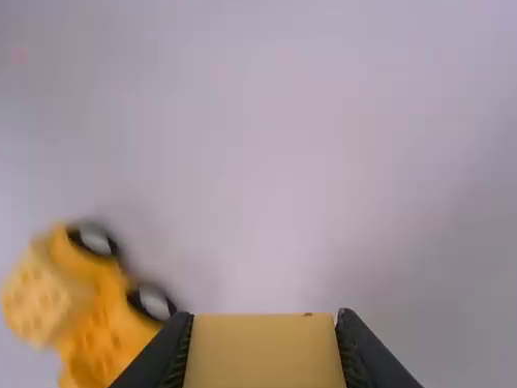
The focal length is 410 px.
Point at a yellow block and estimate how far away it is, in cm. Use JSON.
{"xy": [261, 370], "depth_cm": 7.7}
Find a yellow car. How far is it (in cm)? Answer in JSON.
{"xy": [69, 299], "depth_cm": 18.0}
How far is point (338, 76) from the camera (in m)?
0.19
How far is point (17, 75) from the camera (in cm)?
26.4
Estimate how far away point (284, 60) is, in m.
0.20
